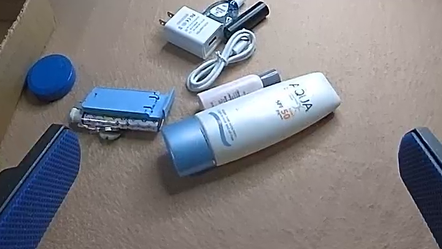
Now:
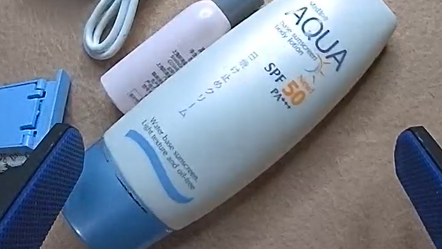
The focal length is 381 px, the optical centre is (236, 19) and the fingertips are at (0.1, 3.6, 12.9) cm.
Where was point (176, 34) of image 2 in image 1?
[238, 84]
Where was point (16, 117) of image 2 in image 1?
[141, 102]
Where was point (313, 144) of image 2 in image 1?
[289, 147]
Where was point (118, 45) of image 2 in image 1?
[207, 84]
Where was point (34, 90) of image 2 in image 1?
[153, 95]
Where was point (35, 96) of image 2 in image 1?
[153, 97]
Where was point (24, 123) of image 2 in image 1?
[146, 105]
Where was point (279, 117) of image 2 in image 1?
[277, 123]
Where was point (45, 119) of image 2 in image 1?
[158, 108]
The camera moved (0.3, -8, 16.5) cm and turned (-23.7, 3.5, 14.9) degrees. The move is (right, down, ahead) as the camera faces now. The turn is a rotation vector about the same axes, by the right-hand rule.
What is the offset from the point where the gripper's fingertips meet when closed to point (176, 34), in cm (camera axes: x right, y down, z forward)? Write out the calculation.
Match in image 1: (238, 84)
Lens distortion: small
With the camera's turn undone = (238, 84) rotated by (23.7, -3.5, -14.9) degrees = (211, -74)
Shift in y = -74 - 34 = -108 px
Pixels from centre = -74 - 19 = -93 px
Depth = (focal length · move down - pixels from centre · move ahead) / shift = (381 · (-8) - (-93) · 16.5) / (-108) = (-3048 - (-1534.5)) / (-108) = -1513.5 / (-108) = 14.0 cm
Right of the camera = (x - centre x) · depth / focal length = (176 - 236) · 14.0 / 381 = -2.2 cm
Down from the camera = (y - centre y) · depth / focal length = (34 - 19) · 14.0 / 381 = 0.6 cm
From the fingertips = (right, down, depth) - fingertips = (-2.2, 0.6, 14.0) - (0.1, 3.6, 12.9) = (-2.3, -3.0, 1.1) cm
Between the fingers? no
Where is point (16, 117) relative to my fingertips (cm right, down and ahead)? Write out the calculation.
Match in image 1: (141, 102)
Lens distortion: large, but it has little effect on this depth
With the camera's turn undone = (141, 102) rotated by (23.7, -3.5, -14.9) degrees = (122, -31)
Shift in y = -31 - 117 = -148 px
Pixels from centre = -31 - 19 = -50 px
Depth = (focal length · move down - pixels from centre · move ahead) / shift = (381 · (-8) - (-50) · 16.5) / (-148) = (-3048 - (-825)) / (-148) = -2223 / (-148) = 15.0 cm
Right of the camera ≈ -10.1 cm
Down from the camera ≈ 4.5 cm
From the fingertips = (right, down, depth) - fingertips = (-10.1, 4.5, 15.0) - (0.1, 3.6, 12.9) = (-10.2, 0.9, 2.1) cm
Between the fingers? no
